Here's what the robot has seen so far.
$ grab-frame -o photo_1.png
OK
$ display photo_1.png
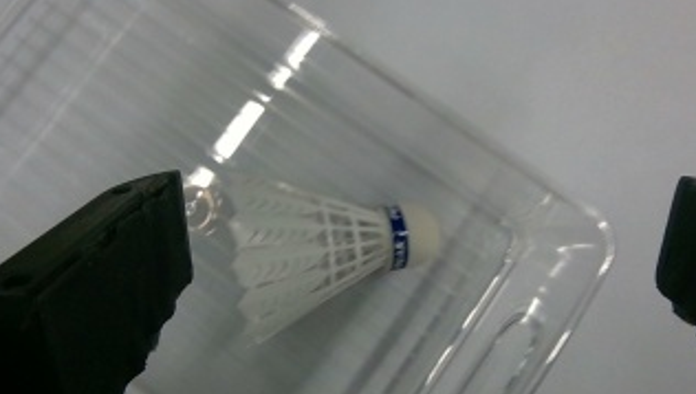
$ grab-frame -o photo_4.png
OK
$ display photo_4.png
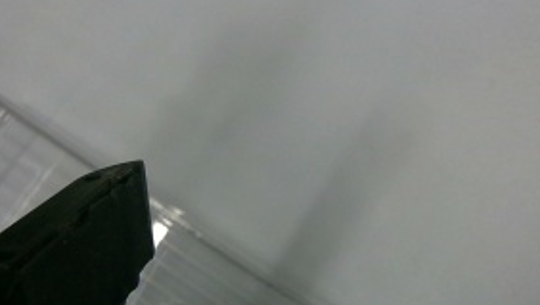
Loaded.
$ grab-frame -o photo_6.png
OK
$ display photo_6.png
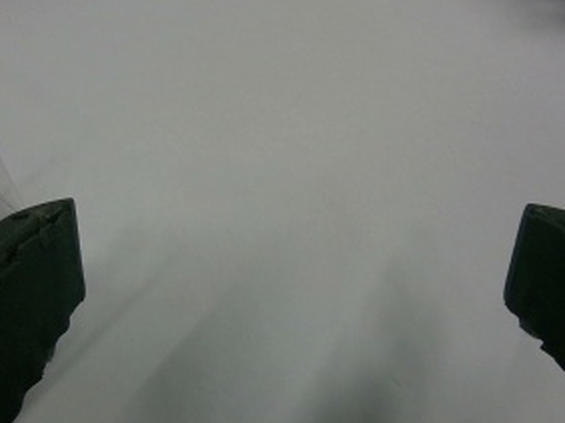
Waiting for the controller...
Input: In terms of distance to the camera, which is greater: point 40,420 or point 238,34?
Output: point 238,34
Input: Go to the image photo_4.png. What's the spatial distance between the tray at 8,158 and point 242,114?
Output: Roughly 0.134 meters.
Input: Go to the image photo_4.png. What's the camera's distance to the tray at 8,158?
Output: It's about 0.251 meters away.
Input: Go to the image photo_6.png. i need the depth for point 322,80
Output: It's 0.210 meters away.
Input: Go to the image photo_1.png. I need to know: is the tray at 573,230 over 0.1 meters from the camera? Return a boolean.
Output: True
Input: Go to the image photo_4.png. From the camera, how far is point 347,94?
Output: Around 0.239 meters.
